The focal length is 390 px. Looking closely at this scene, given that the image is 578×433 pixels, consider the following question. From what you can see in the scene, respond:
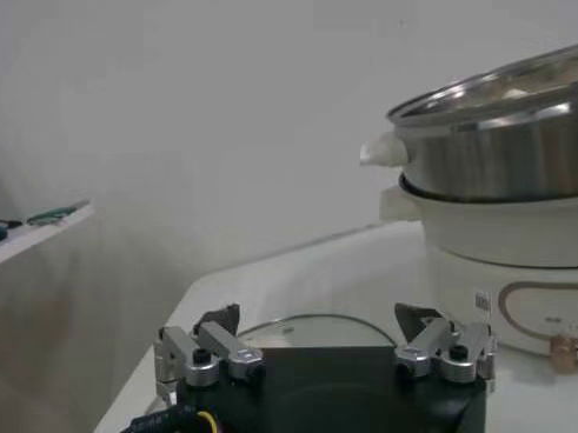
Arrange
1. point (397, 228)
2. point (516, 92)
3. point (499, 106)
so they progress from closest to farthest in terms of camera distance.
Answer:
point (499, 106), point (516, 92), point (397, 228)

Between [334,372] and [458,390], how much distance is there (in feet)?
0.154

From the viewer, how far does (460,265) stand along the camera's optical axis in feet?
1.111

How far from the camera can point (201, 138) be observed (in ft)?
2.304

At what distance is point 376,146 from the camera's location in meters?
0.377

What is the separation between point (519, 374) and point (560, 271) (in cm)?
9.7

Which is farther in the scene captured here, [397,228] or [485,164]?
[397,228]

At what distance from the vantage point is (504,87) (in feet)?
1.469

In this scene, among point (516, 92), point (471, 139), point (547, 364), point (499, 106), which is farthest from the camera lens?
point (516, 92)

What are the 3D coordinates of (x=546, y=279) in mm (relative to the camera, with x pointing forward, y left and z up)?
(279, -191, -47)

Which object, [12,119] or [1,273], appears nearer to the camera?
[12,119]

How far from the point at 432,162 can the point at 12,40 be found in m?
0.751

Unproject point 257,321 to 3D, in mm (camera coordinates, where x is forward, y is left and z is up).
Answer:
(532, 43, -145)

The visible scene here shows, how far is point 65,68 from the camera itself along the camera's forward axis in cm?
68.9

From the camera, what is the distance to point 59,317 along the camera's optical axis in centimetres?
85.2

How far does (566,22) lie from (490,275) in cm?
51.6

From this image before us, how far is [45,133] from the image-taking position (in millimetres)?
729

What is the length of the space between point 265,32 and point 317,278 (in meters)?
0.408

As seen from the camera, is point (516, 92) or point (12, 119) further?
point (12, 119)

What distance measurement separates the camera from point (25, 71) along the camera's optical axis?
0.697 meters

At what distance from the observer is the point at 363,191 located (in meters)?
0.703

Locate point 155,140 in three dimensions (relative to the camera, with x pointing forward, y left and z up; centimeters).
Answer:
(71.2, 24.2, 13.8)

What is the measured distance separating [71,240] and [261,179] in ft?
1.371
